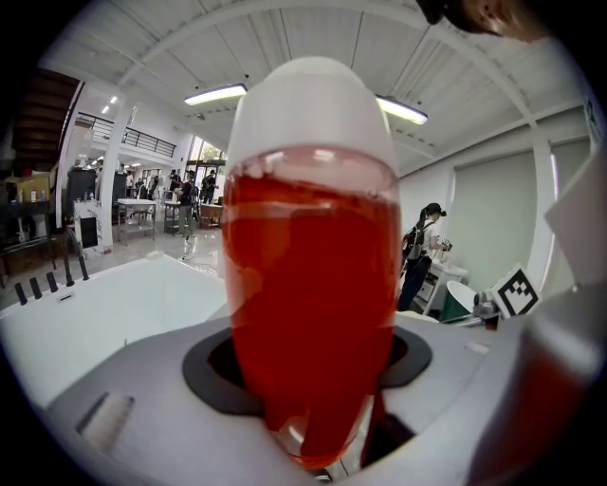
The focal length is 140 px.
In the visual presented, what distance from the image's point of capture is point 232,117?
2107 millimetres

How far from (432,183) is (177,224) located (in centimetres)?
595.7

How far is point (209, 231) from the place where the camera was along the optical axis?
12.525 feet

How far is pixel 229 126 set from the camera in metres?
2.750

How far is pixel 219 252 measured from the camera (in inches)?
99.66

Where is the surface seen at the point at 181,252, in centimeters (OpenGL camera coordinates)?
(-210.6, -20.5, -198.8)

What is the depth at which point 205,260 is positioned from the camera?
2.023m

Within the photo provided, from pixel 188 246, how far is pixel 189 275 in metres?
2.283

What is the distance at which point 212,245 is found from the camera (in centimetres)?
275.7

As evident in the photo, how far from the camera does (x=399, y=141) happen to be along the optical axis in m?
1.984

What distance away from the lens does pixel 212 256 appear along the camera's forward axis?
2246mm

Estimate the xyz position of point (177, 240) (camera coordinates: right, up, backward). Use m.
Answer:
(-2.691, 0.007, -2.434)

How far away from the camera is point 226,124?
8.682 feet

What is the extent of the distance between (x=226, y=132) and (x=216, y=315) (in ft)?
14.763

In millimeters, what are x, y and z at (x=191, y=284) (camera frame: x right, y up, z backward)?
(-676, -257, -697)
